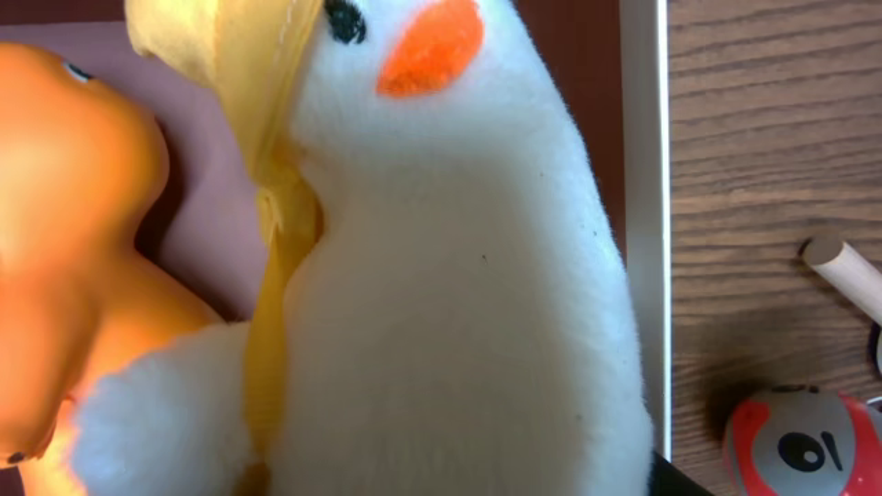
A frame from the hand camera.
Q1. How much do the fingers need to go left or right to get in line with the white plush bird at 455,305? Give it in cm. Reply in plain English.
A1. In the left-right direction, the white plush bird at 455,305 is displaced from the claw by 0.3 centimeters to the right.

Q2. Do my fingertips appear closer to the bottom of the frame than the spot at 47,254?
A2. Yes.

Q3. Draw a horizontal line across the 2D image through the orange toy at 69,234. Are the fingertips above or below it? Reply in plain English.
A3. The fingertips appear below the orange toy at 69,234 in the 2D image.

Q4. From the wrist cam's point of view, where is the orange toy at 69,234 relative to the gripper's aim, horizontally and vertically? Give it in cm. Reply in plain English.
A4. The sideways and vertical offset from the gripper's axis to the orange toy at 69,234 is 9.2 centimeters to the left and 2.7 centimeters up.

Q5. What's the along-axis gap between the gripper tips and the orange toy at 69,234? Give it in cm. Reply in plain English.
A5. Along where the gripper points, the separation between its tips and the orange toy at 69,234 is 2.9 centimeters.

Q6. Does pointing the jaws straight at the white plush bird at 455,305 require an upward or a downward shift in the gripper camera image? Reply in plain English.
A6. Per the wrist feed, pointing the jaws at the white plush bird at 455,305 needs a move up.

